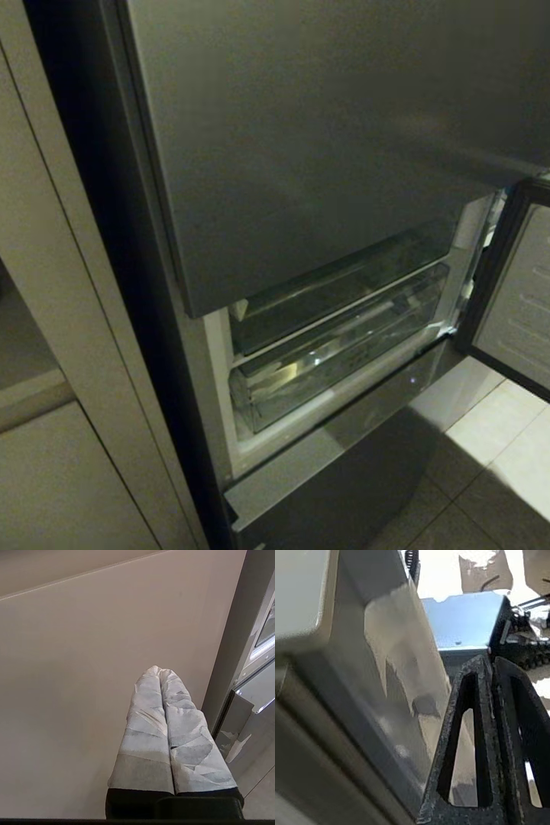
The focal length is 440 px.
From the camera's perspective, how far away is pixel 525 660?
389 millimetres

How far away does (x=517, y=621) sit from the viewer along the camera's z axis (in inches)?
16.95

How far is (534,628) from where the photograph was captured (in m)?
0.436

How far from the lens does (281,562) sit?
129 mm

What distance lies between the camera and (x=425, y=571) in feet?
1.862

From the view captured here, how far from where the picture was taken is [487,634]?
362 mm

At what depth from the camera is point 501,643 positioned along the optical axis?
37.9cm
